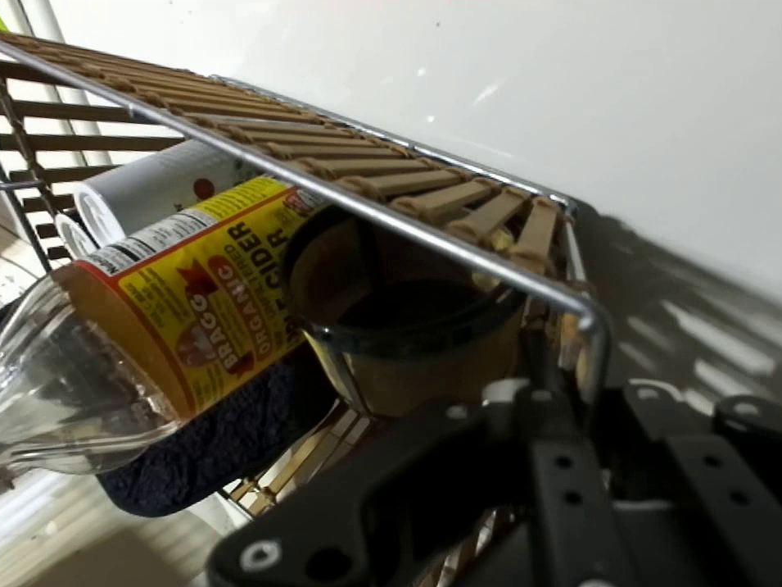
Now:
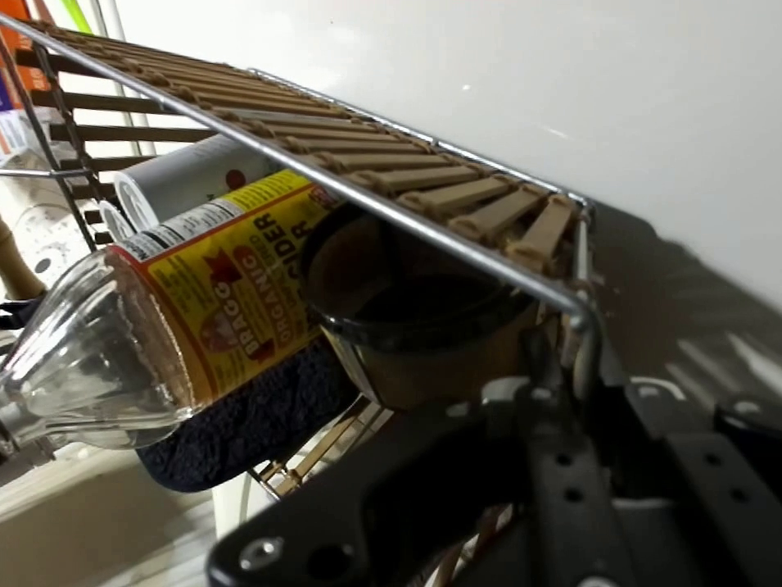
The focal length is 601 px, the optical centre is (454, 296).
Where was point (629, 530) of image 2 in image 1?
on the gripper
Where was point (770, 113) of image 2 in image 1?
out of view
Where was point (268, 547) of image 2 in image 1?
on the gripper
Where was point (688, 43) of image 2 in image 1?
out of view
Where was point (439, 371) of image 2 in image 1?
moved
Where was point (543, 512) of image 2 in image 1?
on the gripper
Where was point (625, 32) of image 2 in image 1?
out of view
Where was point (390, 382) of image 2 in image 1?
moved
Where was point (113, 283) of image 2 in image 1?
moved
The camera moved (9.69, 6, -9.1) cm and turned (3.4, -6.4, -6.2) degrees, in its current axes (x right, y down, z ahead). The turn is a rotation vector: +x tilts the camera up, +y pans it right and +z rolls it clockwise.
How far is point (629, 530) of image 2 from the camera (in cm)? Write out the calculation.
Same point in image 1: it moves with the camera, so can't triangulate
Depth by eye ~ 9.0 cm
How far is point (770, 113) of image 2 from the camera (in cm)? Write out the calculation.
Same point in image 1: out of view, so can't triangulate
Depth by eye ~ 18.5 cm
